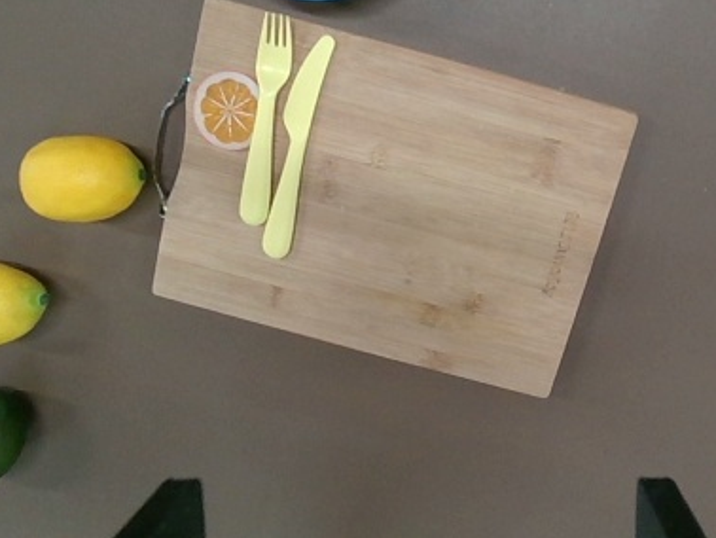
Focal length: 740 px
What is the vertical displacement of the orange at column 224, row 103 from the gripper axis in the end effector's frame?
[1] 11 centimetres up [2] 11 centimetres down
1
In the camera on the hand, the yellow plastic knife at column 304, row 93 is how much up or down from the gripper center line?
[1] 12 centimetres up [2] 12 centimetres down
1
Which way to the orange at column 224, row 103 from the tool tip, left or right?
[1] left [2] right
1
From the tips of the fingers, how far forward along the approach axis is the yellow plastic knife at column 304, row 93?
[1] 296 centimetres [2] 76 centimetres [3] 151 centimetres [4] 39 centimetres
4
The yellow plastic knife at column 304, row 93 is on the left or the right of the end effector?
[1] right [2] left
2
